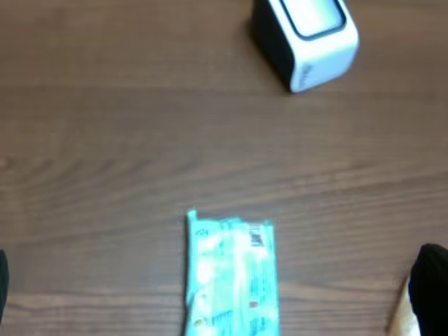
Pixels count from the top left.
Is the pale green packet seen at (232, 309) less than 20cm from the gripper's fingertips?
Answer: no
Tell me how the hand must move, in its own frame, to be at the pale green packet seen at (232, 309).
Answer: 2.7cm to the right; 20.7cm down; 15.6cm forward
